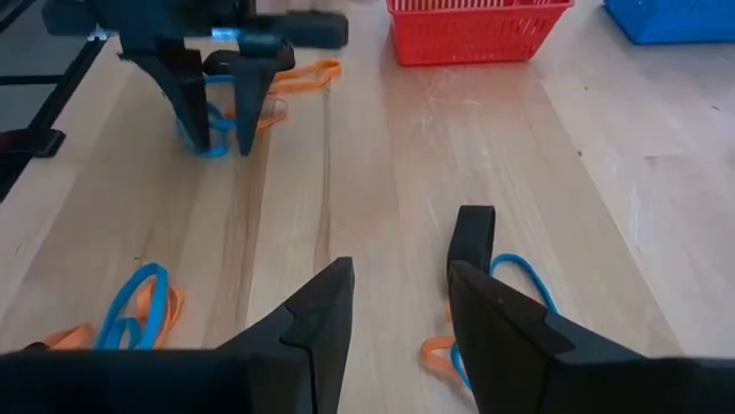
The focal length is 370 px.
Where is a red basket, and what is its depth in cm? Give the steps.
Location: (448, 30)
Edges: (393, 32), (548, 32)
Size in the image = 548 - 393 = 155 px
Physical size ≈ 13.6 cm
Depth = focal length * physical size / size in the image = 370 * 13.6 / 155 = 32.5 cm
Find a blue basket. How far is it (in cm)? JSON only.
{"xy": [655, 21], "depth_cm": 34.2}
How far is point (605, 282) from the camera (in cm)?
22.0
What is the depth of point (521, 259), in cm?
22.6
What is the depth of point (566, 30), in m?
0.38
